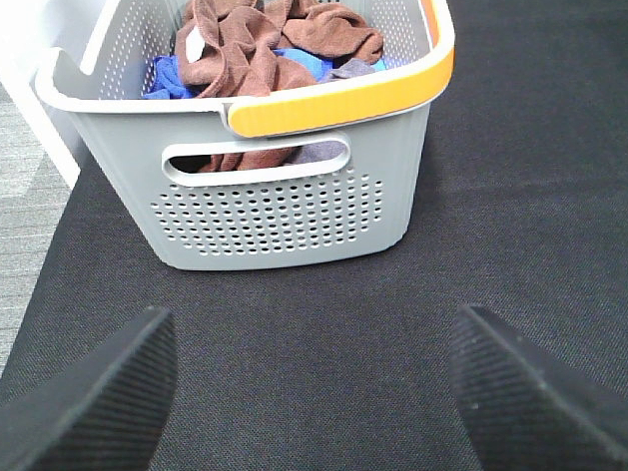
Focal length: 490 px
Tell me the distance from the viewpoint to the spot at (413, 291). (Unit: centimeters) About 40.5 cm from the camera.
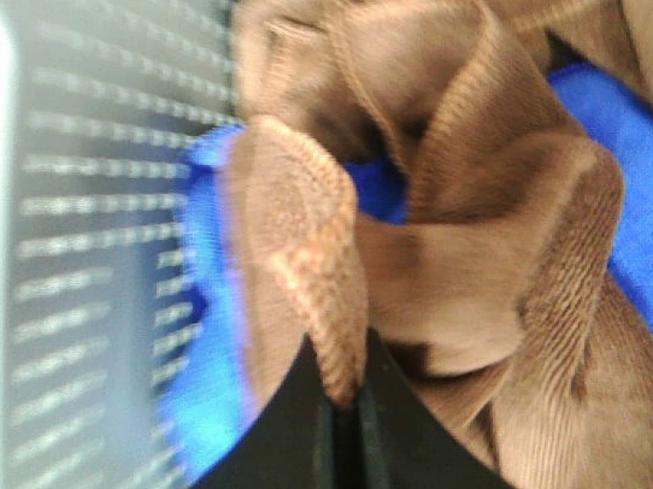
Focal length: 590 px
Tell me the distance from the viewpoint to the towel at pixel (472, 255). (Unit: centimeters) About 14.5 cm from the camera.
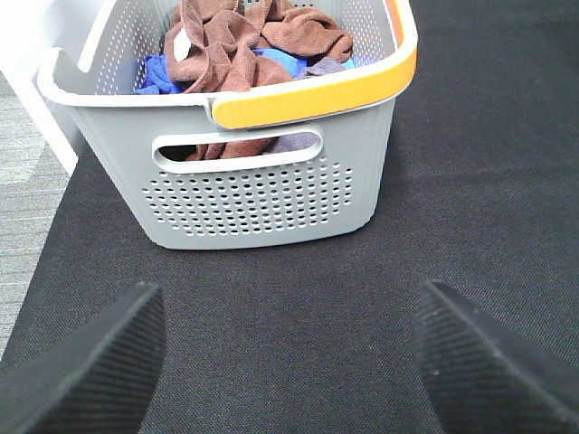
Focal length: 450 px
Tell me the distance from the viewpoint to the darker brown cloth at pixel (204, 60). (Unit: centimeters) About 42.8 cm from the camera.
